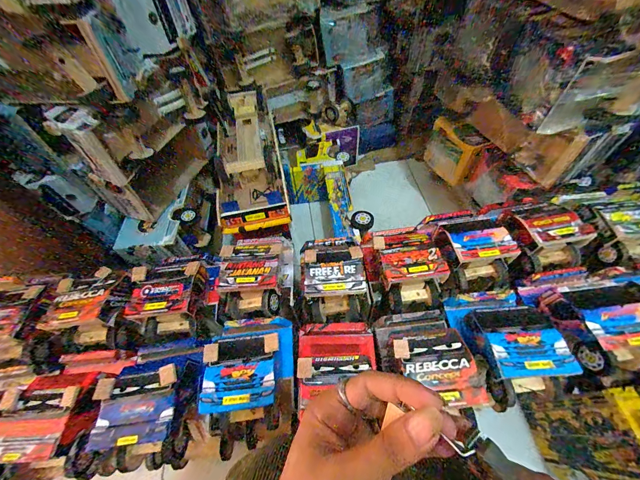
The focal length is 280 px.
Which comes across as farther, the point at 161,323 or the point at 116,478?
the point at 116,478

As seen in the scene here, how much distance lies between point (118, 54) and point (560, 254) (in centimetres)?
81.4

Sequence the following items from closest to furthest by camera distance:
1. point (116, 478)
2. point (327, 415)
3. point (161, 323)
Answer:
point (327, 415) < point (161, 323) < point (116, 478)

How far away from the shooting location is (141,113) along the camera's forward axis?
0.515 m

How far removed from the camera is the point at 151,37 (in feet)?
1.672

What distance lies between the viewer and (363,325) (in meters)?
0.468

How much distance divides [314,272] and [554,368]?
0.346m

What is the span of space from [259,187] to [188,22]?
0.362 meters

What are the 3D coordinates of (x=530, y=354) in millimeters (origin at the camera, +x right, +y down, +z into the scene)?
(282, 153, 371)

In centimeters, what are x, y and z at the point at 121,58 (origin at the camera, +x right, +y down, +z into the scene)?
(-32.1, -29.3, 44.9)

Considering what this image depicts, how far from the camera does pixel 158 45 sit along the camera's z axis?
0.528 meters

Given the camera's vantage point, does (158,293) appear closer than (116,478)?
Yes

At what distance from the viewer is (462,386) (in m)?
0.362

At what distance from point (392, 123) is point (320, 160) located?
1.080ft

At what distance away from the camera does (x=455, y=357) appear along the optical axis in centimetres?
38.2

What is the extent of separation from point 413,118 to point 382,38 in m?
0.267

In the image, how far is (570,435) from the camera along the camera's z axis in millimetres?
490

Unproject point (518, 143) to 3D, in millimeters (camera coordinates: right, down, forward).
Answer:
(441, -214, 617)

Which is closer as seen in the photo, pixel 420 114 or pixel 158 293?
pixel 158 293

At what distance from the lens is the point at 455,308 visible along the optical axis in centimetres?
48.2

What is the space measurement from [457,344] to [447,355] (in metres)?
0.024

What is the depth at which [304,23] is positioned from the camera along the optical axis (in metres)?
0.771

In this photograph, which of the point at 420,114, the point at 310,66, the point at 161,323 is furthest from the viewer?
the point at 420,114
